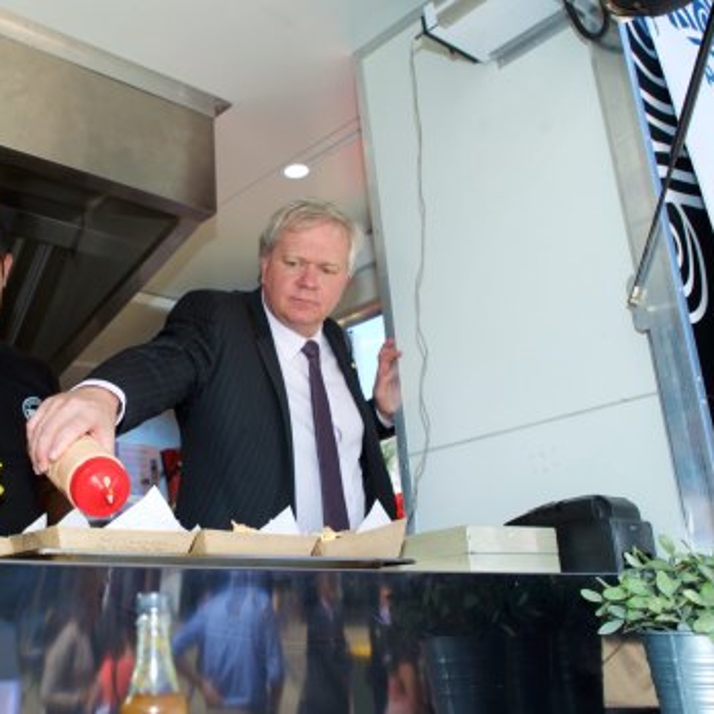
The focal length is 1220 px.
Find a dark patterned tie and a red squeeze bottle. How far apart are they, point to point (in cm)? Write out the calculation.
Dark patterned tie: pixel (326, 444), depth ≈ 284.7 cm
Red squeeze bottle: pixel (91, 477), depth ≈ 172.4 cm
Offset across the image ≈ 43.0 cm
Depth offset = 284.7 - 172.4 = 112.3 cm
Distance = sqrt(offset across the image^2 + depth offset^2) = sqrt(43.0^2 + 112.3^2) = 120.3 cm
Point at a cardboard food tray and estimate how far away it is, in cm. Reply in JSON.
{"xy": [88, 541], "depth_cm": 173.4}
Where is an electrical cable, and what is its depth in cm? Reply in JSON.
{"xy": [418, 289], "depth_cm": 329.4}
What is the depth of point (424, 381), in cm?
322.1
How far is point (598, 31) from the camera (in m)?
2.892
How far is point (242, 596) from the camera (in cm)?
169.7
